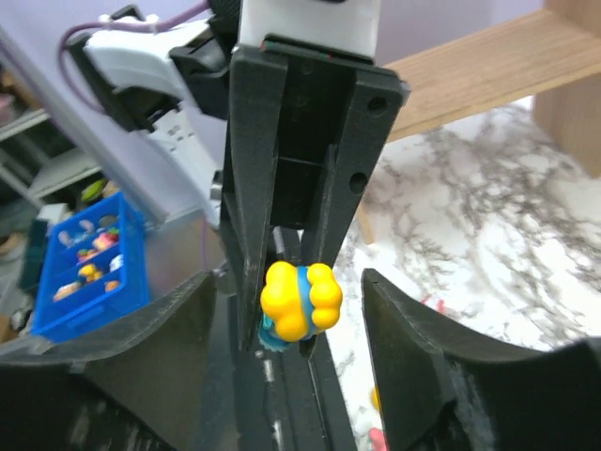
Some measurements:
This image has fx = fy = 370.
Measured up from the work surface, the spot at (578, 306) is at zero inches.
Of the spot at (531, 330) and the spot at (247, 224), the spot at (531, 330) is lower.
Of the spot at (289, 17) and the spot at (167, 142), the spot at (289, 17) is higher.
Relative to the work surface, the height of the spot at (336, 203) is sixteen inches.
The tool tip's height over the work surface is sixteen inches.
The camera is twenty inches above the work surface.
